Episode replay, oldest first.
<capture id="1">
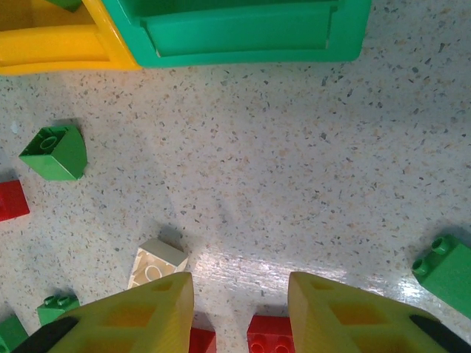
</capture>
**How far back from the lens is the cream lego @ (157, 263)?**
19.8 cm

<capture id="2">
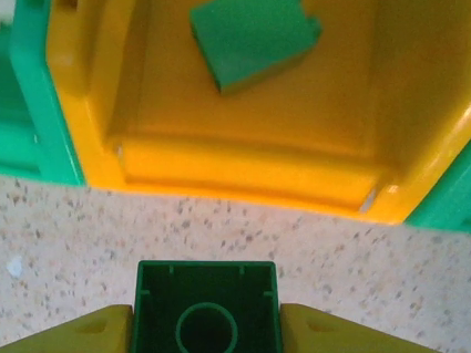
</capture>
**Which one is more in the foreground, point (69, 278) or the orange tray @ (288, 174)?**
The orange tray @ (288, 174)

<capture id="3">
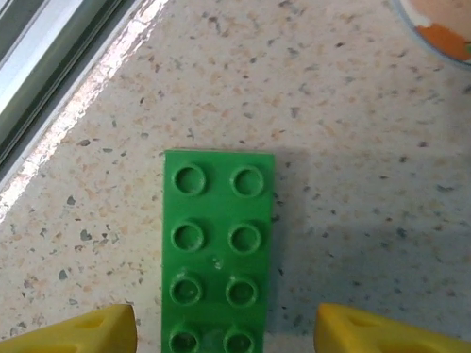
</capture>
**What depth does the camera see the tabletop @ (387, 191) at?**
12.6 cm

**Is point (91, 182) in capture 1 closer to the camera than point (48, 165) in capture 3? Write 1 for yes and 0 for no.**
0

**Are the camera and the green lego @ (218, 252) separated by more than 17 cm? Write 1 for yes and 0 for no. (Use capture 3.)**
0

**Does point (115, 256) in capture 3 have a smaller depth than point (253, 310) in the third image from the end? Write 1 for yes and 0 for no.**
1

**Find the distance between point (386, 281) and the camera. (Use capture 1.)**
17.8 cm

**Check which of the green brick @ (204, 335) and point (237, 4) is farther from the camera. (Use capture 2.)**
Point (237, 4)

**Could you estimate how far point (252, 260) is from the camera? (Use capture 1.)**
20.1 cm

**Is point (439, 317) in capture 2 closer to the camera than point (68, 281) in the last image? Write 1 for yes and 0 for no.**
0

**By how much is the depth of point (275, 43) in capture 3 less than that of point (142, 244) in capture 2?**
7.8 cm

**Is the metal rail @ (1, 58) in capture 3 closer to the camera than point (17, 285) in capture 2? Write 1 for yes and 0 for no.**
1

